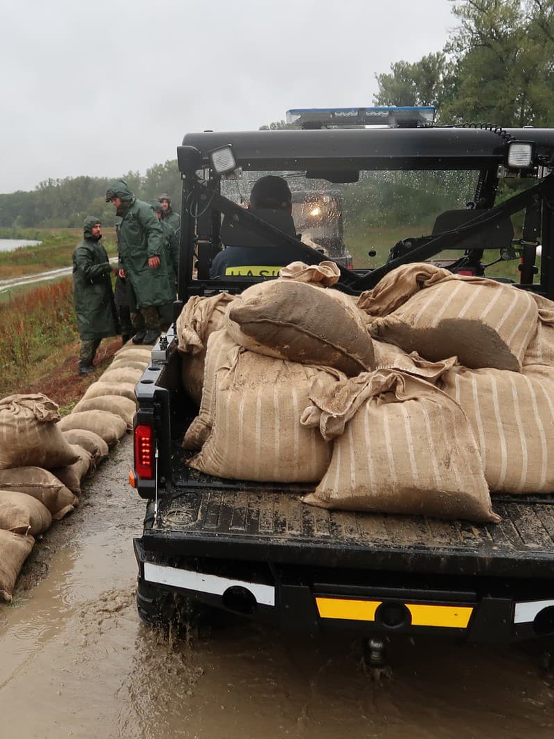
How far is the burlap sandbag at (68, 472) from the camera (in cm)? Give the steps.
Opposite edges: (89, 452), (63, 484)
True size ≈ 23.8 cm
Size in the image = √((89 - 63)² + (484 - 452)²) = 41 px
Focal length ≈ 780 px
Depth = focal length · true size / size in the image = 780 · 23.8 / 41 = 452.8 cm
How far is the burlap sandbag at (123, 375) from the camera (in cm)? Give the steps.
Opposite edges: (102, 373), (141, 376)
True size ≈ 32.4 cm
Size in the image = √((141 - 102)² + (376 - 373)²) = 39 px
Depth = focal length · true size / size in the image = 780 · 32.4 / 39 = 648.0 cm
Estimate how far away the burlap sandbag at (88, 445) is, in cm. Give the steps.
Opposite edges: (71, 429), (107, 457)
True size ≈ 30.0 cm
Size in the image = √((107 - 71)² + (457 - 429)²) = 46 px
Depth = focal length · true size / size in the image = 780 · 30.0 / 46 = 508.7 cm
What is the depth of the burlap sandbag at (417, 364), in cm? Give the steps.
Opposite edges: (373, 350), (455, 367)
True size ≈ 29.9 cm
Size in the image = √((455 - 373)² + (367 - 350)²) = 84 px
Depth = focal length · true size / size in the image = 780 · 29.9 / 84 = 277.6 cm
